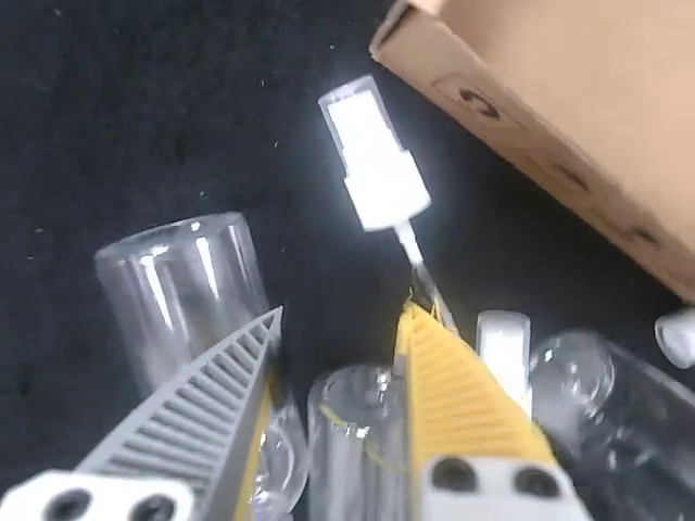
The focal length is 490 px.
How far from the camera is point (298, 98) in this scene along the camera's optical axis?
0.16 metres

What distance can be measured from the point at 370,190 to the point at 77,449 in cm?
13.7

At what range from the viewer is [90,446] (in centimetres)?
17.5

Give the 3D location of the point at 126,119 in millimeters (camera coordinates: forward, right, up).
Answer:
(158, -66, 43)

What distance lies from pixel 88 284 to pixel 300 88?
96 mm

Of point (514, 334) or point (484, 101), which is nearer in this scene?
point (484, 101)

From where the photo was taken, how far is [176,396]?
9.7 centimetres

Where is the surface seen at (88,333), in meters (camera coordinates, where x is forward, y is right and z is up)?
(0.168, -0.083, -0.026)

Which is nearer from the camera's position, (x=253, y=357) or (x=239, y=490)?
(x=239, y=490)

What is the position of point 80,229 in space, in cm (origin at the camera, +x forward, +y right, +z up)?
(16.2, -8.3, 0.9)

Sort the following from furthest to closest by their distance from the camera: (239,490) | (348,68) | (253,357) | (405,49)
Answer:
(348,68) → (405,49) → (253,357) → (239,490)

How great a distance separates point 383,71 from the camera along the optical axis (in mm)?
163

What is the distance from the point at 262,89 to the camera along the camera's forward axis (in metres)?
0.16

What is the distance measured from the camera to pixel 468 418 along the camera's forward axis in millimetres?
94

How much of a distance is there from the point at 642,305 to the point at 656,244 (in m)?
0.05

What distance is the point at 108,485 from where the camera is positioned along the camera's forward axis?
0.239 feet

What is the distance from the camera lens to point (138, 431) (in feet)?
0.29

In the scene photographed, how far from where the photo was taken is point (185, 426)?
9.1 centimetres

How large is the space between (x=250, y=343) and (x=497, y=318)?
97 millimetres

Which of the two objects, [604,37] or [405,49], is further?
[604,37]

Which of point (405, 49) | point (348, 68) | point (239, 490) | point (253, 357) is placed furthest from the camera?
point (348, 68)

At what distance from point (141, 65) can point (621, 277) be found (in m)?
0.18

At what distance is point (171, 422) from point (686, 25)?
20.2cm
